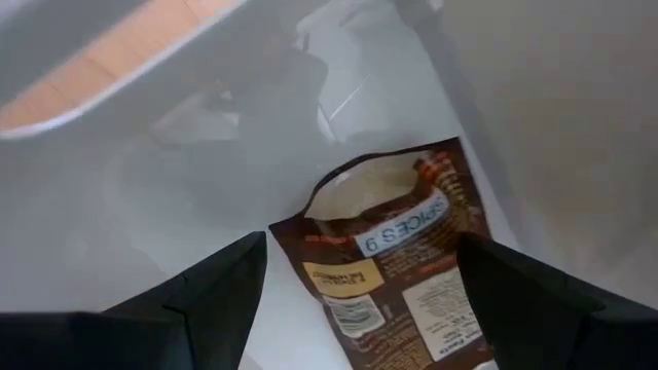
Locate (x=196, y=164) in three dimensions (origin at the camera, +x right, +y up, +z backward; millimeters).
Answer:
(-46, 8, -114)

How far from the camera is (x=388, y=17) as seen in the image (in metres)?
0.11

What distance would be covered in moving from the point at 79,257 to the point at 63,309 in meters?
0.02

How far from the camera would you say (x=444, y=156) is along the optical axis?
112 millimetres

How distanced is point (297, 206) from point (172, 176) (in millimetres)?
45

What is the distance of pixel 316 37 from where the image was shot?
0.11m

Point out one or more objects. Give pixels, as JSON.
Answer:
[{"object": "orange-brown spice packet", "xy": [400, 272]}]

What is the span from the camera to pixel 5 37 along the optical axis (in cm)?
9.7

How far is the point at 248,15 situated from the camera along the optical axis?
0.351 ft

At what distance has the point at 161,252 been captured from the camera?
121 millimetres

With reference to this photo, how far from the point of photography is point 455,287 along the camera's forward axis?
0.393ft

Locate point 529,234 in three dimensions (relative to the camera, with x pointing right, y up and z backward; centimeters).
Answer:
(8.8, -2.1, -14.6)

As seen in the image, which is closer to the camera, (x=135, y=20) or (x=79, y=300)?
(x=135, y=20)

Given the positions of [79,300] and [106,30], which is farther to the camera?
[79,300]

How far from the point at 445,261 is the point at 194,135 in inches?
3.80

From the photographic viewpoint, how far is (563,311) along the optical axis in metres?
0.06

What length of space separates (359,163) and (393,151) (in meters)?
0.01
